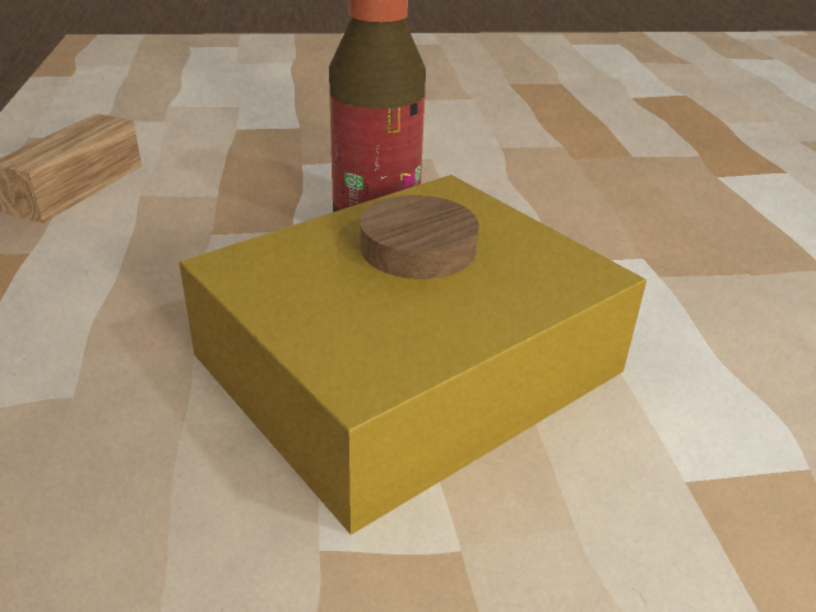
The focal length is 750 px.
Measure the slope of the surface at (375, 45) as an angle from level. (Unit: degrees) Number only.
64
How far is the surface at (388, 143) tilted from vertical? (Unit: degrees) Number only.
0
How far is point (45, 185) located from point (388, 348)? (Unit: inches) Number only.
10.7
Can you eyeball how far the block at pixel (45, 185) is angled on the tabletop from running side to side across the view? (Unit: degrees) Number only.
68
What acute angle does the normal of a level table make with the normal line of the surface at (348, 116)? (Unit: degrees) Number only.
90
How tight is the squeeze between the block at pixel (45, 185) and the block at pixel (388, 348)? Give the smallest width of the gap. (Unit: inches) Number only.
6.5
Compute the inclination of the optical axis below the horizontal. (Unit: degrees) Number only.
35
